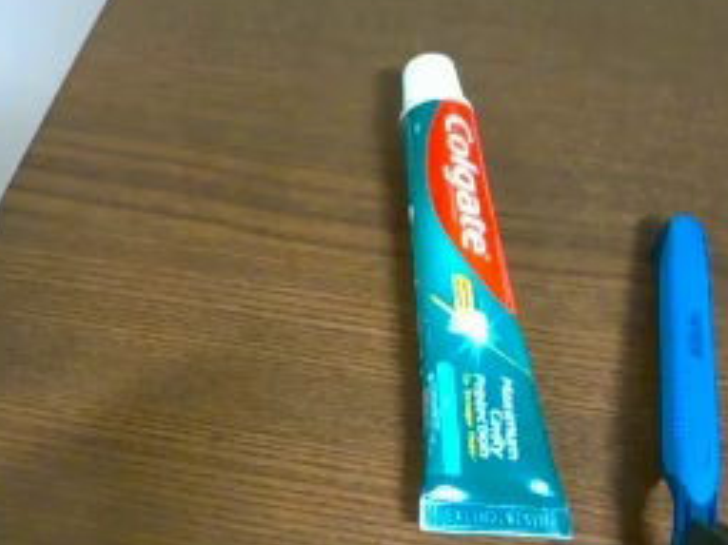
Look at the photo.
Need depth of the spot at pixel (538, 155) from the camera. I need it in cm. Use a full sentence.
The estimated depth of the spot at pixel (538, 155) from the camera is 29.9 centimeters.
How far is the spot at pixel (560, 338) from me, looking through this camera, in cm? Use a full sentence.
The spot at pixel (560, 338) sits 25.8 centimeters from the camera.
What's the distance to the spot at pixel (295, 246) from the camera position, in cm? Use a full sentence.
Along the camera's viewing axis, the spot at pixel (295, 246) is 26.5 centimeters out.
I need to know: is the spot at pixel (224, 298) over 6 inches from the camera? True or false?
True
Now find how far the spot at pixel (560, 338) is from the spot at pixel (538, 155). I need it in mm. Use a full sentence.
From the spot at pixel (538, 155) to the spot at pixel (560, 338) it is 67 millimeters.
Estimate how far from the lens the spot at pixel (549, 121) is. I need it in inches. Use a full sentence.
Relative to the camera, the spot at pixel (549, 121) sits at a depth of 12.1 inches.
